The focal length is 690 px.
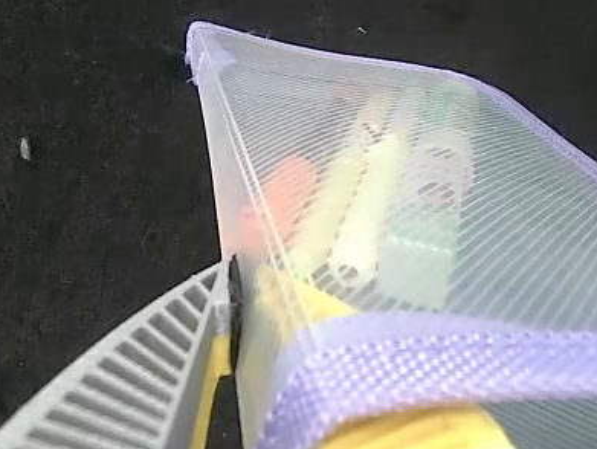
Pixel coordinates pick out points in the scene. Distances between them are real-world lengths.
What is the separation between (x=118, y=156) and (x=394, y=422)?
0.662ft

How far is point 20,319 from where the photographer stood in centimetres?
26.5

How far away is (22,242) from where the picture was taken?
26.3 centimetres

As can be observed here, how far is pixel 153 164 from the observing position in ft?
0.89

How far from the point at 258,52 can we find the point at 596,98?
0.15 m

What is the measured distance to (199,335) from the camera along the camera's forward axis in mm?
114

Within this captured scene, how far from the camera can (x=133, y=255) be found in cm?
27.1

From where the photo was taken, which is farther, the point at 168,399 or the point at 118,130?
the point at 118,130

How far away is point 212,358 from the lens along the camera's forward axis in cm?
11.9

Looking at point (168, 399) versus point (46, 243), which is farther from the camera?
point (46, 243)

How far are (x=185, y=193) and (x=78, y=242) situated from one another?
0.143ft

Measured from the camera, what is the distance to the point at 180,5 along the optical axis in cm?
26.9

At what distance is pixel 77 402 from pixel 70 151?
18.4 cm

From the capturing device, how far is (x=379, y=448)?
0.09 metres

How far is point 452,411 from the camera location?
0.304 feet

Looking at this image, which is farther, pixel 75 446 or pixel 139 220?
pixel 139 220

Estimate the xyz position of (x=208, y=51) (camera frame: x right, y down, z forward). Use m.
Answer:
(-0.033, -0.063, 0.250)

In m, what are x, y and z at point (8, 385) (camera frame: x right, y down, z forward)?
(-0.106, 0.059, 0.265)

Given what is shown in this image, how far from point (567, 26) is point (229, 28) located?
149mm

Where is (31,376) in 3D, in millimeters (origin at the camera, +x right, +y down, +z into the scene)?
(-99, 56, 266)

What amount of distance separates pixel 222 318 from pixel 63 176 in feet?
0.53
